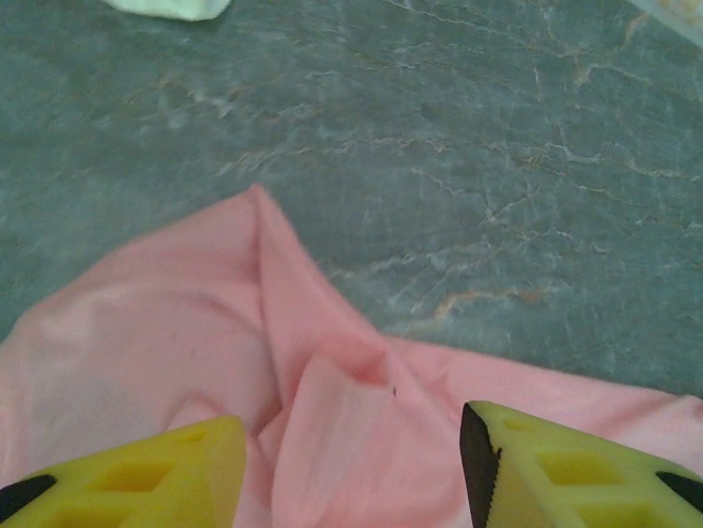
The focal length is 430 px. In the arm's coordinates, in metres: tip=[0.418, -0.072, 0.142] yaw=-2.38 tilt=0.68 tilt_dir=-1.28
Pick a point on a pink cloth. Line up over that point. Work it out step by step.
Pink cloth: at (211, 318)
Where the gripper would land: (267, 372)
Offset right in the image ≈ -0.026 m
Offset up in the image ≈ 0.026 m
Image right, in the arm's axes = (cos(yaw), sin(yaw)) = (cos(-2.38), sin(-2.38)) = (-0.724, -0.690)
Image up, in the arm's axes = (-sin(yaw), cos(yaw)) = (0.690, -0.724)
Move = offset right × image right + offset up × image up = -0.026 × (-0.724, -0.690) + 0.026 × (0.690, -0.724) = (0.037, -0.001) m
New position = tip + move = (0.418, -0.072) + (0.037, -0.001) = (0.455, -0.073) m
Length of the move = √(0.037² + (-0.001)²) = 0.037 m
Lined up before the move (within 0.02 m)? 0.037 ≥ 0.02, so no
